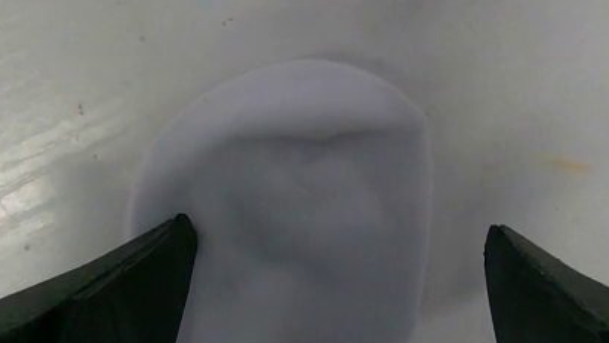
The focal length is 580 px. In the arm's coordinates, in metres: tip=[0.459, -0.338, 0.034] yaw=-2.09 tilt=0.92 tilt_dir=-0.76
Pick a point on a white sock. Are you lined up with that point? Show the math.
White sock: at (298, 170)
Going straight down, the gripper lands at: (323, 229)
Error right in the picture ≈ -0.008 m
Error up in the picture ≈ 0.017 m
Picture right, in the arm's axes = (cos(yaw), sin(yaw)) = (cos(-2.09), sin(-2.09)) = (-0.496, -0.868)
Picture up, in the arm's axes = (-sin(yaw), cos(yaw)) = (0.868, -0.496)
Move = error right * picture right + error up * picture up = -0.008 * (-0.496, -0.868) + 0.017 * (0.868, -0.496) = (0.019, -0.001) m
Goal = tip + move = (0.459, -0.338) + (0.019, -0.001) = (0.478, -0.339) m
Distance to move = sqrt(0.019^2 + (-0.001)^2) = 0.019 m
Lined up (within 0.02 m)? 0.019 < 0.02, so yes
